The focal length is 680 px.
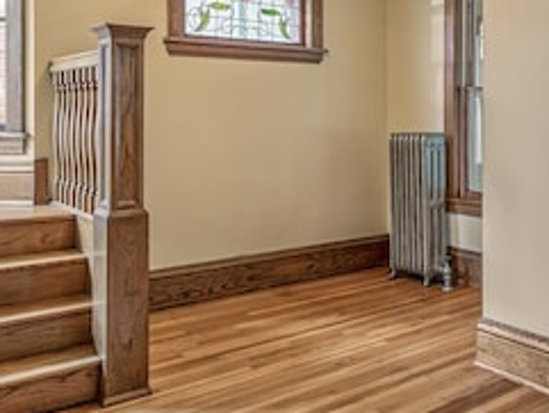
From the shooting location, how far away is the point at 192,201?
15.9 ft

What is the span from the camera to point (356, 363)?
3562 mm

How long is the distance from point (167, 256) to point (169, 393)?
1.52 m

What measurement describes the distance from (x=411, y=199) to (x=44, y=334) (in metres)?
2.73

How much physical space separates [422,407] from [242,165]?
2.49 meters

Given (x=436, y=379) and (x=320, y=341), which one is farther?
(x=320, y=341)

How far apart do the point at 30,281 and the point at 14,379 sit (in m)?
0.56

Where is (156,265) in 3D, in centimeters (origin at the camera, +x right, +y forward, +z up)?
(-74, 474, -36)

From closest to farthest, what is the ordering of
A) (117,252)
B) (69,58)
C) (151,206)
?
1. (117,252)
2. (69,58)
3. (151,206)

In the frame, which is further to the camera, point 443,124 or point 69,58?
point 443,124

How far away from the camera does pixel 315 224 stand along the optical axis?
5.41m

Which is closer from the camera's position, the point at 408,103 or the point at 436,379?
the point at 436,379

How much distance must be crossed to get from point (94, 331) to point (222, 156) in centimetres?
180

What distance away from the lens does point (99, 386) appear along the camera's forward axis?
334 centimetres

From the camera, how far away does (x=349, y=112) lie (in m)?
5.49

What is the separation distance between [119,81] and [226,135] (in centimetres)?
181

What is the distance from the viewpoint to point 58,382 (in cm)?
327

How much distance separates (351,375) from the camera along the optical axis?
3426 mm

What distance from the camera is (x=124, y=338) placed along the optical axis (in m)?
3.32

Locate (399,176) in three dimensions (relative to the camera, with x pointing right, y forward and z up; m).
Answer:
(0.98, 5.18, 0.23)

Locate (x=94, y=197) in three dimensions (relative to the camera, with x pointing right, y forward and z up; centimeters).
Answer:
(-86, 355, 7)

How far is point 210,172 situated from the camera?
4.90m

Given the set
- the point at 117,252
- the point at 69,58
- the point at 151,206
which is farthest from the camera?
the point at 151,206
